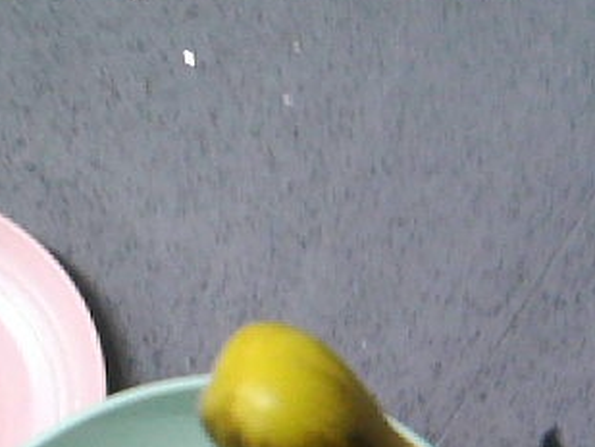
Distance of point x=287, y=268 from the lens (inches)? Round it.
17
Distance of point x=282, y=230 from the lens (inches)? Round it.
18
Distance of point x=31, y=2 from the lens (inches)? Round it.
19
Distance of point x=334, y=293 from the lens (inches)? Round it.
17
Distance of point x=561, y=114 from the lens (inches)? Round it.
20
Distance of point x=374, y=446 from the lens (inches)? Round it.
4
